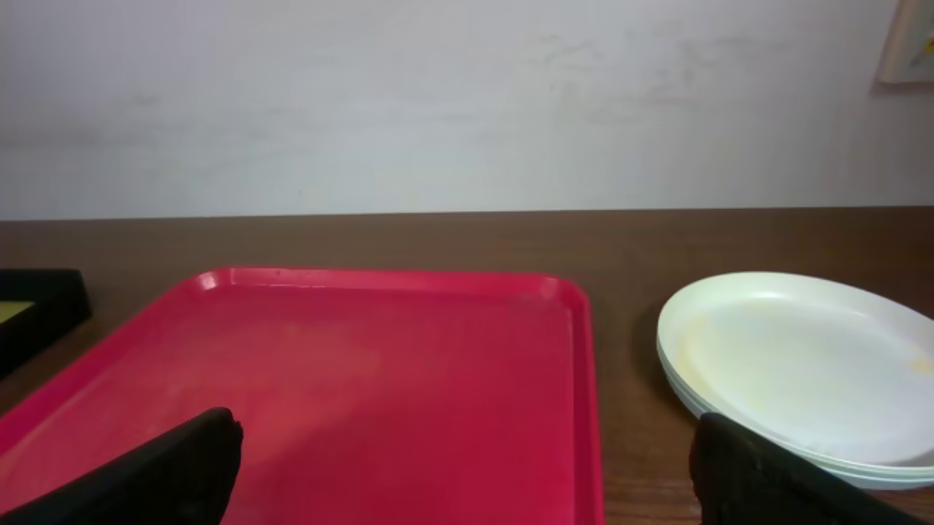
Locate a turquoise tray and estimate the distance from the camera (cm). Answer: I don't see a turquoise tray.
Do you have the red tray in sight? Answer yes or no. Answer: yes
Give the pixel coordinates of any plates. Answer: (803,363)
